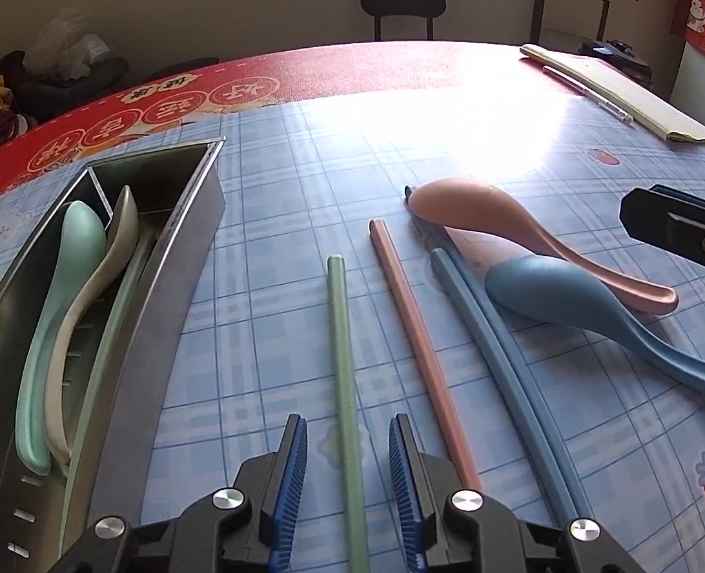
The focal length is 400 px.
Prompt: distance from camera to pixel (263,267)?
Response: ~7.2 inches.

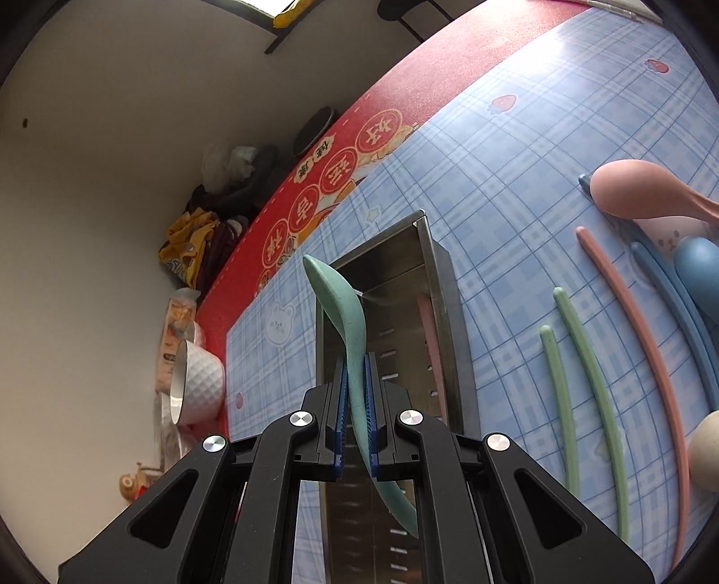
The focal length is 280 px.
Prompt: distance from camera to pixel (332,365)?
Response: ~6.9 inches.

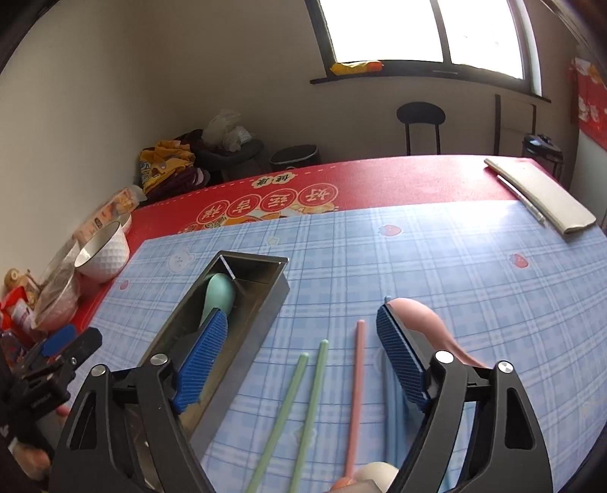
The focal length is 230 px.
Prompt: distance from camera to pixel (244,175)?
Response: ~44.9 inches.

